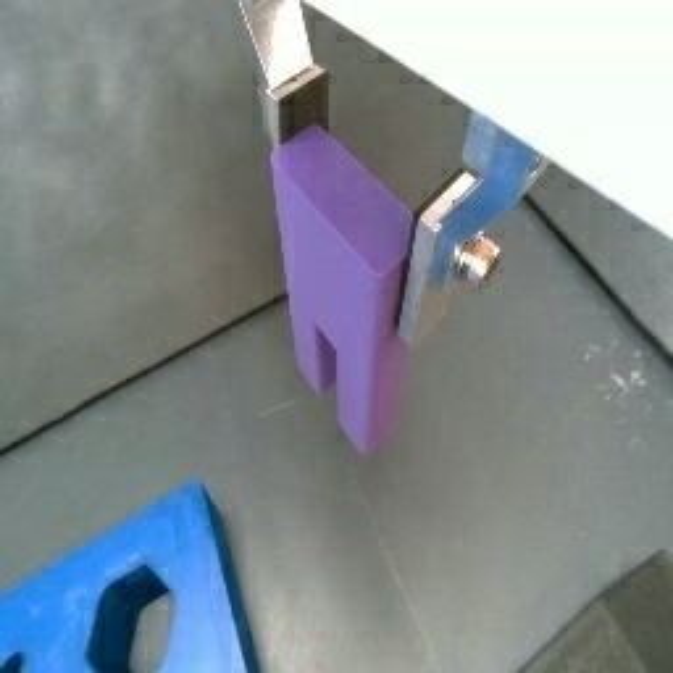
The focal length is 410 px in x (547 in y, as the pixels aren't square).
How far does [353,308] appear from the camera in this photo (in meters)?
0.144

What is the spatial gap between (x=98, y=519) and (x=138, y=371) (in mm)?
83

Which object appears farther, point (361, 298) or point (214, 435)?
point (214, 435)

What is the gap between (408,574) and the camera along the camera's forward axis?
0.256 meters

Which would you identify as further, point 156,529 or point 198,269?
point 198,269

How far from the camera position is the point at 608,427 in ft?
0.971

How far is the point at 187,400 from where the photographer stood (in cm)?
31.2

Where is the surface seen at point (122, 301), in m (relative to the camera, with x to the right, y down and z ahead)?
(-0.154, -0.022, 0.305)

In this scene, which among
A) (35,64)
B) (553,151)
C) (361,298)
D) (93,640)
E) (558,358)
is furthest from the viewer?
(558,358)

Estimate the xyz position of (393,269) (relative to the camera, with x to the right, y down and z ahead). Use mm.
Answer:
(19, -16, 124)

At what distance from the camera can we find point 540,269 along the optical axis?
0.362 metres

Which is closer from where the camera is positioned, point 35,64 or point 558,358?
point 35,64

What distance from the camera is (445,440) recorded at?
0.965 ft

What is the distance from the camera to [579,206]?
361 mm

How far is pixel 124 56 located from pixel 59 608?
0.858 feet

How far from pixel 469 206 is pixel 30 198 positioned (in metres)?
0.296

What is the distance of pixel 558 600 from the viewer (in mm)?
248

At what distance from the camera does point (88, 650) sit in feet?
0.652

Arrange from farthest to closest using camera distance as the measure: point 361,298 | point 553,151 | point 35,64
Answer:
point 35,64, point 361,298, point 553,151

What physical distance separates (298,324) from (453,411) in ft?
0.502

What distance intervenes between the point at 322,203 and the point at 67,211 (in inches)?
9.29

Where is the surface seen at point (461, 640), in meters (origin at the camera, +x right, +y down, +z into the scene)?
(0.078, 0.133, 0.240)

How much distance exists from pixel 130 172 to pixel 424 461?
26.1cm
